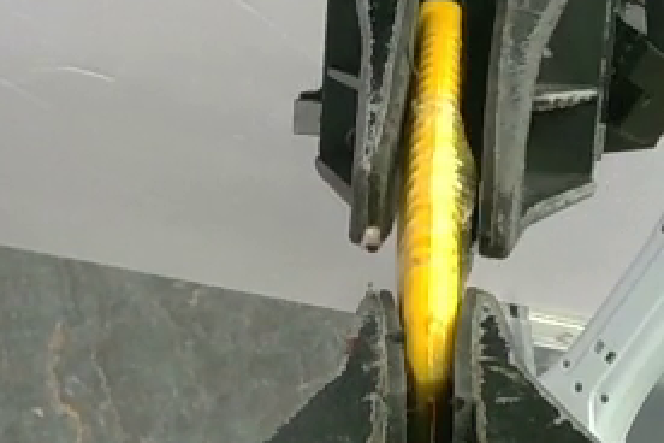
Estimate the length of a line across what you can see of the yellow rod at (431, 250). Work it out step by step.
True size ≈ 1.1 cm
Edge pixels: (399, 248), (468, 253)
Apparent size = sqrt((468 - 399)^2 + (253 - 248)^2) = 69 px
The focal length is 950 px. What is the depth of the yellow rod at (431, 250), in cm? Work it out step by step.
Depth = focal length * true size / apparent size = 950 * 1.1 / 69 = 15.1 cm
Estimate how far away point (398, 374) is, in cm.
12.7
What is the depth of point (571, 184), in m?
0.224
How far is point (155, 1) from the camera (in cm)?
78.2
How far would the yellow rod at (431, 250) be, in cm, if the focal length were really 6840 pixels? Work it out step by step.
Depth = focal length * true size / apparent size = 6840 * 1.1 / 69 = 109.0 cm
